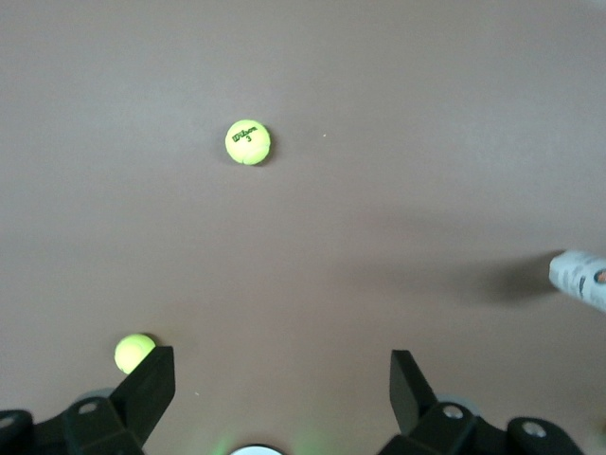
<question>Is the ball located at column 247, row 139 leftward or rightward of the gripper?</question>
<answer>left</answer>
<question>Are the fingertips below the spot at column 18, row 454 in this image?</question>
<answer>no</answer>
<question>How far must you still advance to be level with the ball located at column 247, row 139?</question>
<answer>approximately 0.398 m</answer>
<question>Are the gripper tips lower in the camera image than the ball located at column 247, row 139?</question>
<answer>yes</answer>
